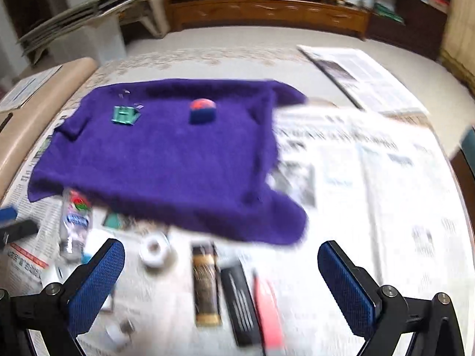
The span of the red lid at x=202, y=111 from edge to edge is 4 centimeters.
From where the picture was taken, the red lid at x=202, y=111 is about 30 centimeters away.
